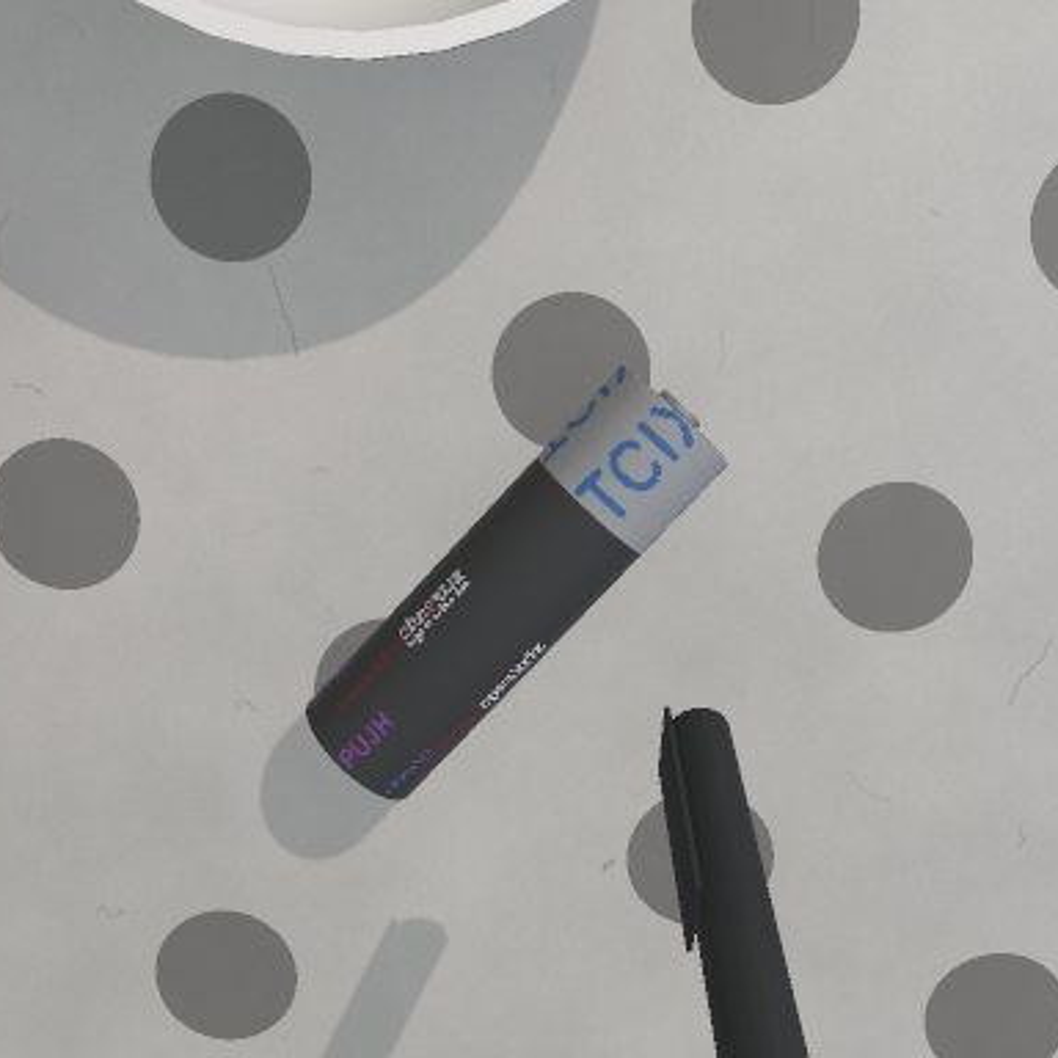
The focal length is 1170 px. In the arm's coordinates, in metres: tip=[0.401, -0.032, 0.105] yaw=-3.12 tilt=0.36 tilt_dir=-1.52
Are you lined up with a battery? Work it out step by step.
Battery: pixel (513, 585)
Spot straight below the gripper: (355, 613)
Error right in the picture ≈ 0.025 m
Error up in the picture ≈ 0.010 m
Picture right, in the arm's axes = (cos(yaw), sin(yaw)) = (cos(-3.12), sin(-3.12)) = (-1.000, -0.022)
Picture up, in the arm's axes = (-sin(yaw), cos(yaw)) = (0.022, -1.000)
Move = error right * picture right + error up * picture up = 0.025 * (-1.000, -0.022) + 0.010 * (0.022, -1.000) = (-0.025, -0.011) m
Target = tip + move = (0.401, -0.032) + (-0.025, -0.011) = (0.376, -0.043) m
Length of the move = sqrt((-0.025)^2 + (-0.011)^2) = 0.027 m
Lined up (within 0.02 m)? 0.027 >= 0.02, so no
